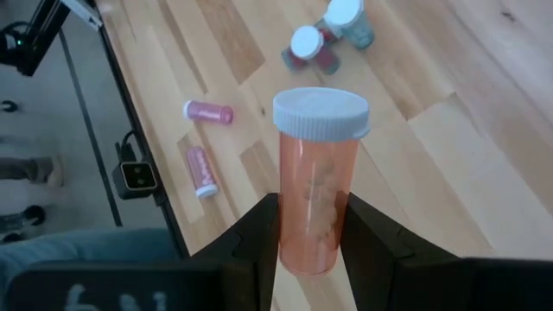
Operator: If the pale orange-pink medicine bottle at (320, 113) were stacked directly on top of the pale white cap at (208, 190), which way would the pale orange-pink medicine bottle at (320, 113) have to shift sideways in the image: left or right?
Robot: Left
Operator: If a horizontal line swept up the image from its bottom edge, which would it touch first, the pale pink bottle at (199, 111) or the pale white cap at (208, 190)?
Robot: The pale white cap
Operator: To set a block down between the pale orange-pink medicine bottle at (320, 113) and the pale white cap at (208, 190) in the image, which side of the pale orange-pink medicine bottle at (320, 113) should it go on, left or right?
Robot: Left
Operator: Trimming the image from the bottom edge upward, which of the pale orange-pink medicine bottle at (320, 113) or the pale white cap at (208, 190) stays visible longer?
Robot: The pale orange-pink medicine bottle
